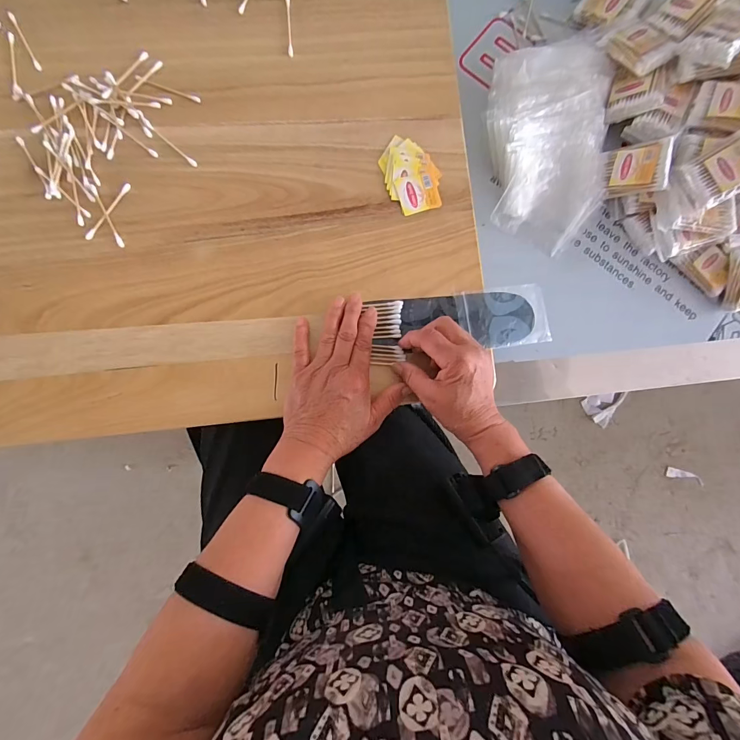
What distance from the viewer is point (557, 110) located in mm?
434

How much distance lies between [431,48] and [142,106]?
323 millimetres

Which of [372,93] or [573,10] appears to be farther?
[573,10]

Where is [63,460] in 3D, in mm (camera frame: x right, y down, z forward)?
(-671, 198, 831)

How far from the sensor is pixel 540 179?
1.447 feet

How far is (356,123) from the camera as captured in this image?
415 millimetres

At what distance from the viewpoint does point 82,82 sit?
0.396m

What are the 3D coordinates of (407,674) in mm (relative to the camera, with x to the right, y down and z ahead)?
(19, 153, 186)

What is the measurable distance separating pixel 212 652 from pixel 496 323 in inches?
14.54

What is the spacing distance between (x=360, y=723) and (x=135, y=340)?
37.6 cm

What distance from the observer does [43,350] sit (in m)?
0.381

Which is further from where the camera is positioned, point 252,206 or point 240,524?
point 252,206

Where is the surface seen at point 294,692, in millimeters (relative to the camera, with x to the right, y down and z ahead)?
(-37, 161, 185)

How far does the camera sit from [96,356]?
1.257 ft

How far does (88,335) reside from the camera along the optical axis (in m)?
0.386

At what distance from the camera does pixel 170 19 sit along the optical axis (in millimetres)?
413

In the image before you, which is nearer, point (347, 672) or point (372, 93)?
point (347, 672)

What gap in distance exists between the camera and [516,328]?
1.316 ft

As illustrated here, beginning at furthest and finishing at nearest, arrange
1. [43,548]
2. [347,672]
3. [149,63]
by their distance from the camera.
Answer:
[43,548]
[149,63]
[347,672]

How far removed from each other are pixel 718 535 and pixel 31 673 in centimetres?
161.2

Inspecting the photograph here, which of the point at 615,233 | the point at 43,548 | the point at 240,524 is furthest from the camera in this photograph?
the point at 43,548

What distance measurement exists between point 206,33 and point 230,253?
24.8 cm

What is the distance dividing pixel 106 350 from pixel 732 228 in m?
0.695
